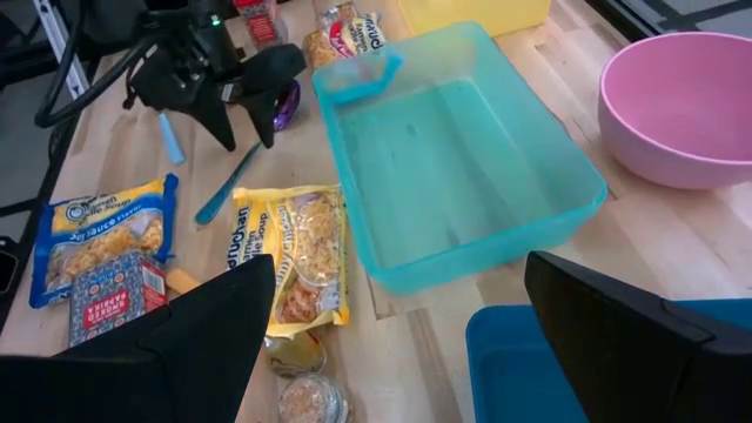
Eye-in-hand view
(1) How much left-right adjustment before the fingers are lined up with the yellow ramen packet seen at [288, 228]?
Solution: Left: 84 mm
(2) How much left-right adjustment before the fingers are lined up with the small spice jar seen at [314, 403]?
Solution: Left: 48 mm
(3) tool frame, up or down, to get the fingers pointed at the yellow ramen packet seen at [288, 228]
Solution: Down
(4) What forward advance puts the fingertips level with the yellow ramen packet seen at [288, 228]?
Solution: About 208 mm
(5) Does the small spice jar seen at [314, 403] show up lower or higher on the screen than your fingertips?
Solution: Lower
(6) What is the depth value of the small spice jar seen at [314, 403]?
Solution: About 242 mm
